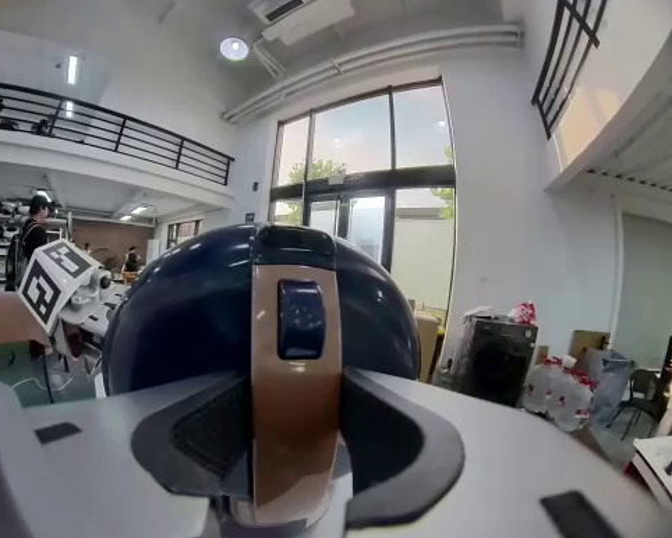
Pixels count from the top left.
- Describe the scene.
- A gripper with dark fingers is up against a glossy, rounded navy appliance in a tall, white-walled room. Behind it are large windows and a balcony with black railings. People are visible on the left, and bottles and other items sit on the floor to the right.
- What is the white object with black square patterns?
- It is a cube covered in printed fiducial markers.
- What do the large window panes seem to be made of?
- Clear glass
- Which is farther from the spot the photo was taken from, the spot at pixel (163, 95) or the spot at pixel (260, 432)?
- The spot at pixel (163, 95)
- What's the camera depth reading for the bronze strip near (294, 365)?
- 0.08 metres
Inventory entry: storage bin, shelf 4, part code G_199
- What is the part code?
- The part code is G_199.
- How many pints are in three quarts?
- Six pints
